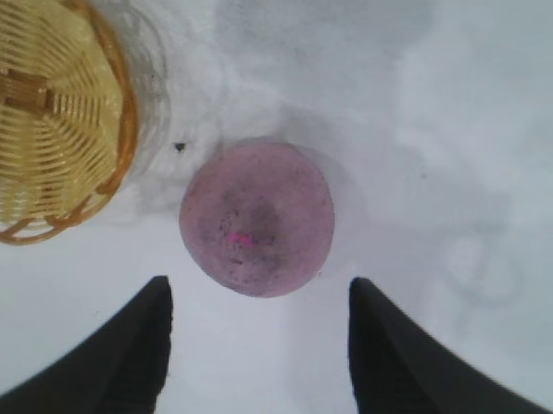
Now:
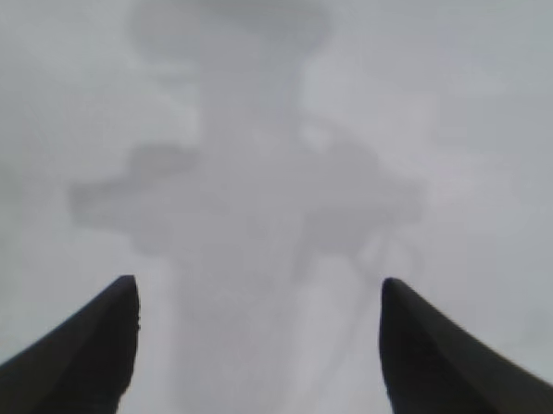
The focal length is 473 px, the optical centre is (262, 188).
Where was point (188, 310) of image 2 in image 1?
[422, 168]
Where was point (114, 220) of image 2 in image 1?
[356, 47]
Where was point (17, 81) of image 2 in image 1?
out of view
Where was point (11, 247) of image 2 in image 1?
[239, 70]
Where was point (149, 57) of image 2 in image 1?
out of view
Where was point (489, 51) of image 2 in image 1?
out of view
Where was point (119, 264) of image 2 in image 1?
[353, 102]
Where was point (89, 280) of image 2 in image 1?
[316, 117]
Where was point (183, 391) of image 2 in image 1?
[397, 263]
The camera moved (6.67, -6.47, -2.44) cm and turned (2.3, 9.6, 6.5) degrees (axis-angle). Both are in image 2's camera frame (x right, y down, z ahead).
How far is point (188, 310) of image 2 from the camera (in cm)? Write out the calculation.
In image 1: (422, 168)
Lens distortion: small
Corrected for the turn = (422, 168) rotated by (-2.3, -9.6, -6.5) degrees = (336, 175)
Shift in x = 336 - 188 = 148 px
Pixels from centre = 336 - 262 = 74 px
Depth = (focal length * move right - pixels from centre * move ahead) / shift = (473 * 6.67 - 74 * (-2.44)) / 148 = (3154.91 - (-180.56)) / 148 = 3335.47 / 148 = 22.5 cm
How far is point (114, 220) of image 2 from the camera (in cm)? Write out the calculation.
In image 1: (356, 47)
Lens distortion: small
Corrected for the turn = (356, 47) rotated by (-2.3, -9.6, -6.5) degrees = (260, 65)
Shift in y = 65 - 220 = -155 px
Pixels from centre = 65 - 188 = -123 px
Depth = (focal length * move down - pixels from centre * move ahead) / shift = (473 * (-6.47) - (-123) * (-2.44)) / (-155) = (-3060.31 - 300.12) / (-155) = -3360.43 / (-155) = 21.7 cm
